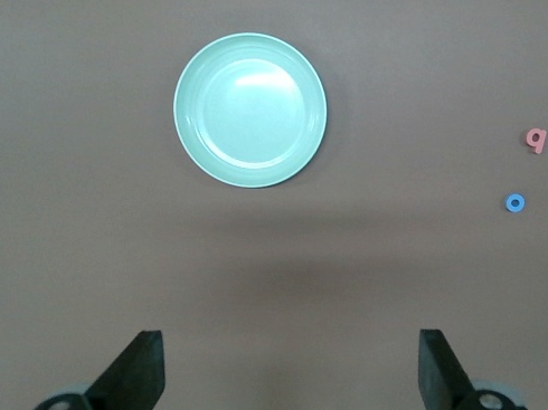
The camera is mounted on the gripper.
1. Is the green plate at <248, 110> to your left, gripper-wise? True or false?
true
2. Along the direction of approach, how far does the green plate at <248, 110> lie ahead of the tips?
42.4 cm ahead.
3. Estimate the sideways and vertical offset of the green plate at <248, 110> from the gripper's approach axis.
Go 8.5 cm to the left and 11.3 cm up.
